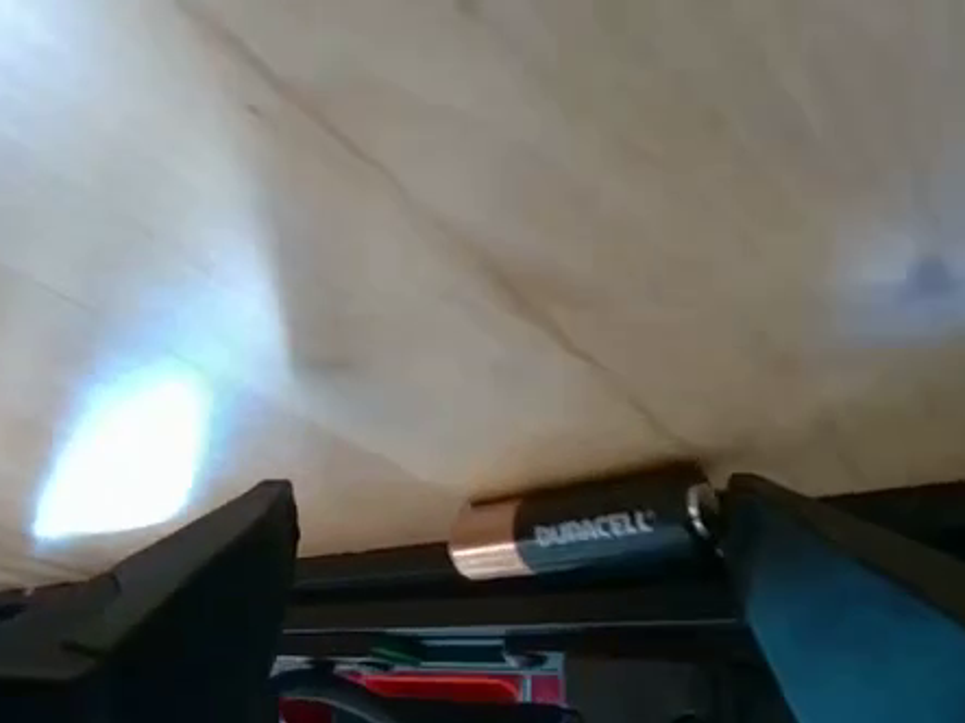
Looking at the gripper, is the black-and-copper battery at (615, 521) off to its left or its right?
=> Right.
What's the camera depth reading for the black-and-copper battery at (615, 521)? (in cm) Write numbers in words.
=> Twelve centimetres.
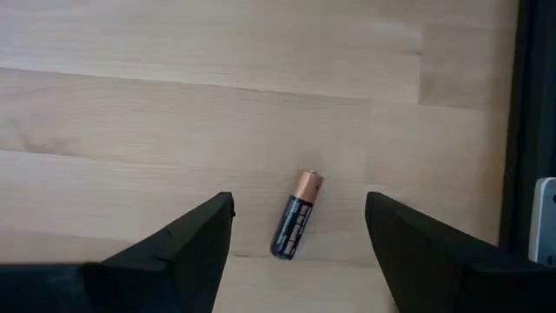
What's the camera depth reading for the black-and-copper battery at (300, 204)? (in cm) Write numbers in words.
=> Sixteen centimetres.
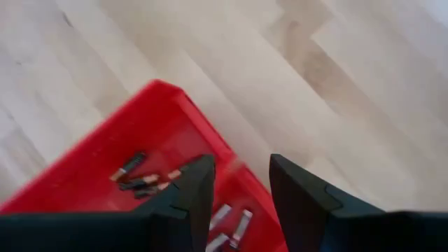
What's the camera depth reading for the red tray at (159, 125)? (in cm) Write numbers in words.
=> Twenty-eight centimetres.
